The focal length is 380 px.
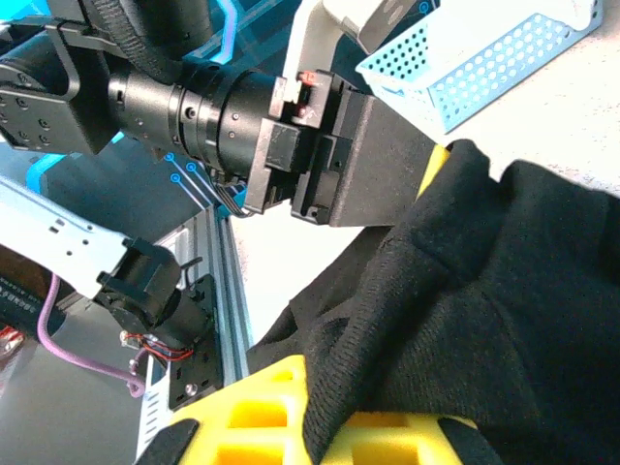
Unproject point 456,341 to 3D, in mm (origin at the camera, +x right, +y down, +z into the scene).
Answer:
(28, 20, 73)

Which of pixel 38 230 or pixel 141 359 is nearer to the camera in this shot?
pixel 38 230

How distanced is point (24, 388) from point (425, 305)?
79.1 cm

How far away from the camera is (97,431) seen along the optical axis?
1.543 ft

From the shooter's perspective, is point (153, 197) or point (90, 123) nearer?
point (90, 123)

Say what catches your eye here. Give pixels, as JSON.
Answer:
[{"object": "t-shirt", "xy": [484, 291]}]

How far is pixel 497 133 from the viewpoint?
0.475 m

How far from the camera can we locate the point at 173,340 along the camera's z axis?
45.5 centimetres

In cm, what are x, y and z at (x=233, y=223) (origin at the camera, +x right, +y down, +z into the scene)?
(-13.4, -2.3, 65.9)

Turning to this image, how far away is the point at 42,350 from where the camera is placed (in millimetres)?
697

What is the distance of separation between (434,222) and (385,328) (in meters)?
0.034

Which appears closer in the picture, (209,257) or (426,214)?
(426,214)

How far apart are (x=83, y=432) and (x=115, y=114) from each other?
46.0 cm

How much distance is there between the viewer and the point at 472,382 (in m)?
0.070

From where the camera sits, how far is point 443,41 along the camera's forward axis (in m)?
0.605

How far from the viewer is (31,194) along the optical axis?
14.59 inches

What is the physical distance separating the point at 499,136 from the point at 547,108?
0.209 ft

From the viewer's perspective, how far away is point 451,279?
8.4 cm
